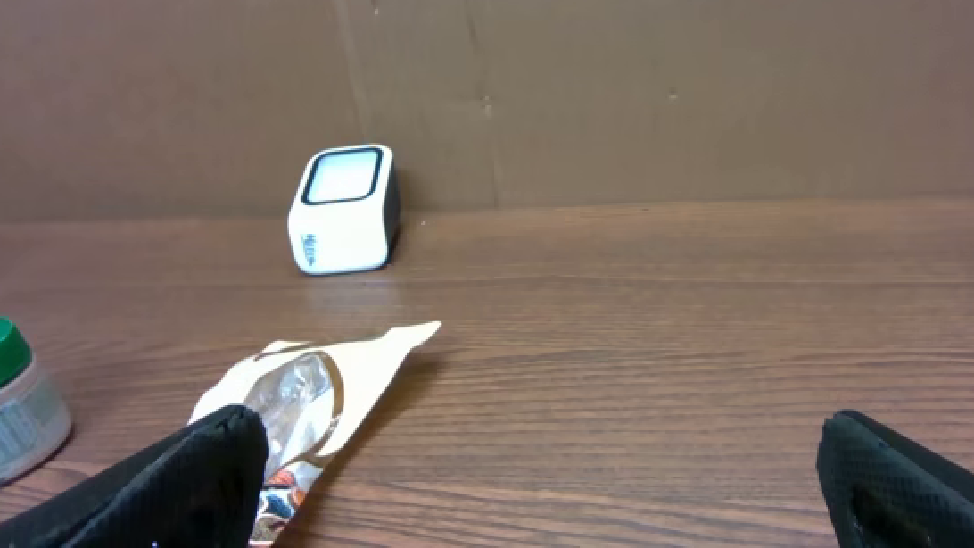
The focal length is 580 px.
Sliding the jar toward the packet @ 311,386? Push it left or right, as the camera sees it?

right

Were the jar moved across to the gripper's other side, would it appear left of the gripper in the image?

no

